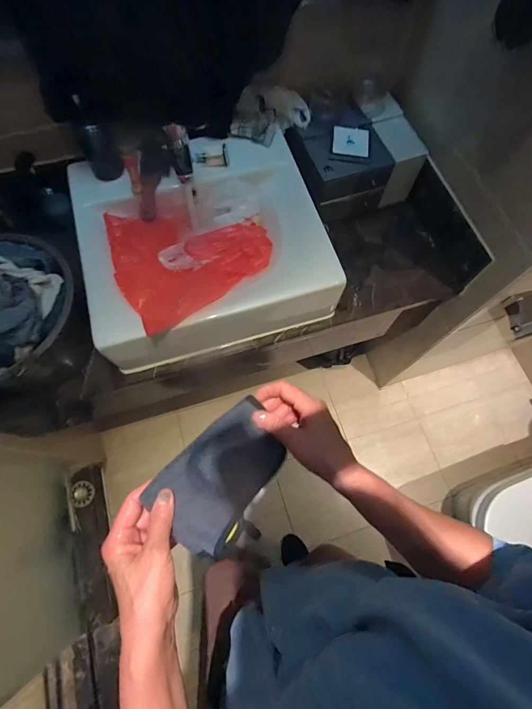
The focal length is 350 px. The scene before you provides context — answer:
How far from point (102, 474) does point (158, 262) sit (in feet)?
2.581

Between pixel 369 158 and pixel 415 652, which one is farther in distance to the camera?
pixel 369 158

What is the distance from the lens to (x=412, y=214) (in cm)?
76.8

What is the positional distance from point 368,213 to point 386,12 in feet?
1.076

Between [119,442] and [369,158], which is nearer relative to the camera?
[369,158]

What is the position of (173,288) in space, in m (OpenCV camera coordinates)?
(-0.164, -0.117, 0.624)

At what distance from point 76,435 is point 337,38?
115.5cm

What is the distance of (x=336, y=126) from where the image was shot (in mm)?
672

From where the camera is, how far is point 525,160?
52.8 cm

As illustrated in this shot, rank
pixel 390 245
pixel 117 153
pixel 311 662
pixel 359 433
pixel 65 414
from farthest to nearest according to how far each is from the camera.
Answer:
pixel 359 433 > pixel 65 414 > pixel 390 245 > pixel 117 153 > pixel 311 662

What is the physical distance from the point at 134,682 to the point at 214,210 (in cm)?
64.4

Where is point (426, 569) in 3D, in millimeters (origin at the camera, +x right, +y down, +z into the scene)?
(162, 217, 354)

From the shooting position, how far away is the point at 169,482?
34.7cm

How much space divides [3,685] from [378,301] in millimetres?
1262

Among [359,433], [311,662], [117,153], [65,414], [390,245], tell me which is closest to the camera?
[311,662]

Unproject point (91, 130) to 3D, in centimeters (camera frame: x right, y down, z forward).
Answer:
(-28.5, -36.5, 57.3)

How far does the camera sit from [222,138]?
66.5 cm

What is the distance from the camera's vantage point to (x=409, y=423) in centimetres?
116.1

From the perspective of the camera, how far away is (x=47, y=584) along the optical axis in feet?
3.303

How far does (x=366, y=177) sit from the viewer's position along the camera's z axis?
67.3 cm

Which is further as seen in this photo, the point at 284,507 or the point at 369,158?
the point at 284,507

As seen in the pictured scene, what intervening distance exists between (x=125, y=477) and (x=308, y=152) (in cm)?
104.1

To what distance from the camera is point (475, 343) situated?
115.9cm
